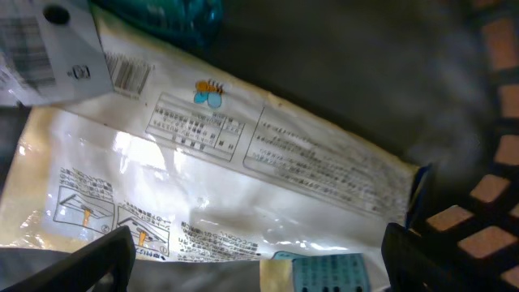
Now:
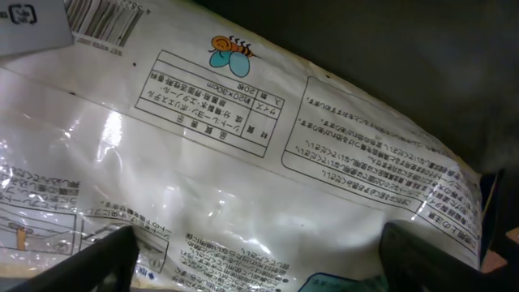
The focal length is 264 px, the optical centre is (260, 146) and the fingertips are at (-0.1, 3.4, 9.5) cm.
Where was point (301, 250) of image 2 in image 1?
[265, 232]
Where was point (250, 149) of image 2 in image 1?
[221, 156]
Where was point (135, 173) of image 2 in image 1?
[145, 176]
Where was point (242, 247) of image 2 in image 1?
[221, 231]
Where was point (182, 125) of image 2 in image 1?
[175, 141]
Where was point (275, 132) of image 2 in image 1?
[238, 144]
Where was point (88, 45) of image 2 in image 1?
[118, 93]
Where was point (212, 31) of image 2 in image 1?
[196, 77]
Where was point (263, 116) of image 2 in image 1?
[230, 133]
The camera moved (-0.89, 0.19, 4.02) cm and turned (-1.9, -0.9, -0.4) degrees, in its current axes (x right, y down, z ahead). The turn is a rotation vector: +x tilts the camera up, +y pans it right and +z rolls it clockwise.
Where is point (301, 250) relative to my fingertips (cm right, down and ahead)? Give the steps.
Match in image 1: (265, 232)
Lens distortion: small
Without the rotation = (265, 232) rotated by (1.9, 0.9, 0.4) degrees = (269, 222)
Disparity in x = 269 - 301 = -32 px
Pixels from centre = 269 - 260 = 9 px
Depth = (focal length · move right - pixels from centre · move ahead) / disparity = (264 · (-0.89) - 9 · 4.02) / (-32) = (-234.96 - 36.18) / (-32) = -271.14 / (-32) = 8.5 cm
Right of the camera = (x - centre x) · depth / focal length = (301 - 260) · 8.5 / 264 = 1.3 cm
Down from the camera = (y - centre y) · depth / focal length = (250 - 146) · 8.5 / 264 = 3.3 cm
From the fingertips = (right, down, depth) - fingertips = (1.3, 3.3, 8.5) - (-0.1, 3.4, 9.5) = (1.4, -0.1, -1.0) cm
Between the fingers? yes
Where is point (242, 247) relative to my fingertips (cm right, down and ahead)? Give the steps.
Match in image 1: (221, 231)
Lens distortion: small
Without the rotation = (221, 231) rotated by (1.9, 0.9, 0.4) degrees = (225, 221)
Disparity in y = 221 - 247 = -26 px
Pixels from centre = 221 - 146 = 75 px
Depth = (focal length · move down - pixels from centre · move ahead) / disparity = (264 · 0.19 - 75 · 4.02) / (-26) = (50.16 - 301.5) / (-26) = -251.34 / (-26) = 9.7 cm
Right of the camera = (x - centre x) · depth / focal length = (242 - 260) · 9.7 / 264 = -0.7 cm
Down from the camera = (y - centre y) · depth / focal length = (247 - 146) · 9.7 / 264 = 3.7 cm
From the fingertips = (right, down, depth) - fingertips = (-0.7, 3.7, 9.7) - (-0.1, 3.4, 9.5) = (-0.6, 0.3, 0.2) cm
Between the fingers? yes
